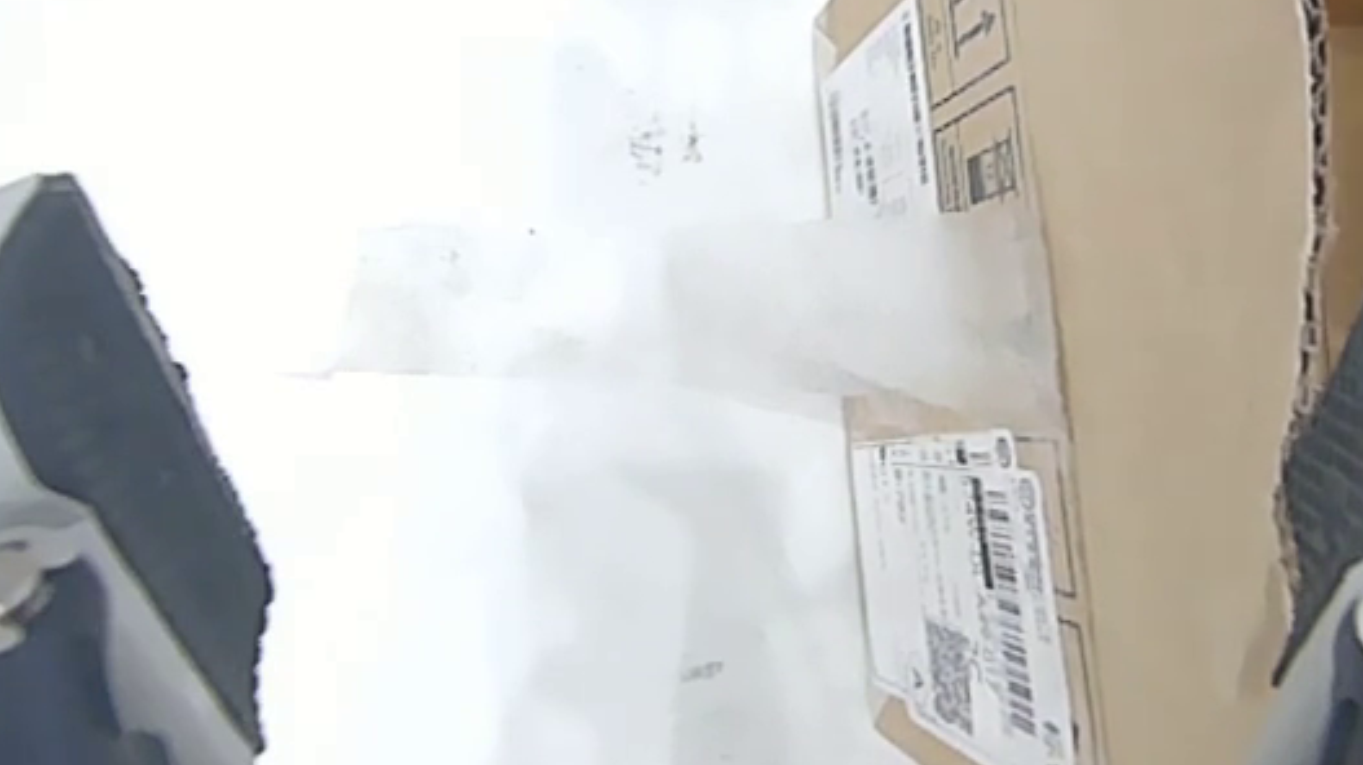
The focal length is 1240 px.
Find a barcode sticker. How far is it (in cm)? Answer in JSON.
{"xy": [958, 572], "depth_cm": 28.9}
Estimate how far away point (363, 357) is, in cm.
37.4
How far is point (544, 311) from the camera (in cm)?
38.9
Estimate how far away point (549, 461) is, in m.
0.383
